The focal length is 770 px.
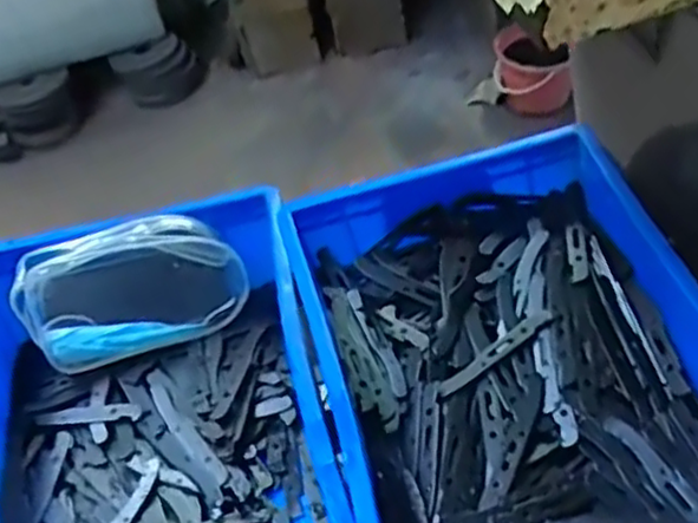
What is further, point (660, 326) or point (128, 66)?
point (128, 66)

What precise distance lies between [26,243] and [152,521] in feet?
0.922

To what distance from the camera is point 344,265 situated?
78.2cm

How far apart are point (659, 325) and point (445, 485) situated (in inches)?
8.81

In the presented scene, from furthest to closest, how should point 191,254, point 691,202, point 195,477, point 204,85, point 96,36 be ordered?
point 204,85 > point 96,36 > point 191,254 > point 195,477 > point 691,202

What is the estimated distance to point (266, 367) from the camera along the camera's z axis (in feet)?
2.404

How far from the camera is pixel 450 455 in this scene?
598 mm

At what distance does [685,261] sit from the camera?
0.631 meters

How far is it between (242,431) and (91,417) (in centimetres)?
13.9

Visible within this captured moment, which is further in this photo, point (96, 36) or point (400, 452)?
point (96, 36)

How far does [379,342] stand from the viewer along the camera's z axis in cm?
67.2

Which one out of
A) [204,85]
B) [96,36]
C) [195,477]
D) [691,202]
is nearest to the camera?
[691,202]

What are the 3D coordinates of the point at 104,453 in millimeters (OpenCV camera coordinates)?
(-213, 168, 682)

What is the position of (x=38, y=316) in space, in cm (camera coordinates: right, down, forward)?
(-27.8, 5.0, 70.4)

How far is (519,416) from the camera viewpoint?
23.95 inches

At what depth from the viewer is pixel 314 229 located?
2.480 feet

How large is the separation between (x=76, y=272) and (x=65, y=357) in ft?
0.267

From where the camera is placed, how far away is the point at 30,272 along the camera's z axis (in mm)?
692

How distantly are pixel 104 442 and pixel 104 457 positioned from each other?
0.017 meters

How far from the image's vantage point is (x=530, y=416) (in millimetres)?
607

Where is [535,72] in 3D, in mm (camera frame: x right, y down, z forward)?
(486, -492, 1976)

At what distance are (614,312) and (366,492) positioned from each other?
285 millimetres

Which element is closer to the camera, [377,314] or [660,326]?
[660,326]
